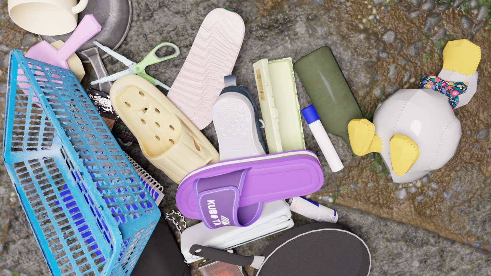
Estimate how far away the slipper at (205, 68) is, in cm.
64.1
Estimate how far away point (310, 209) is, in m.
0.663
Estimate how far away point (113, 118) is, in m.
0.642
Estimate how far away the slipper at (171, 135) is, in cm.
62.1
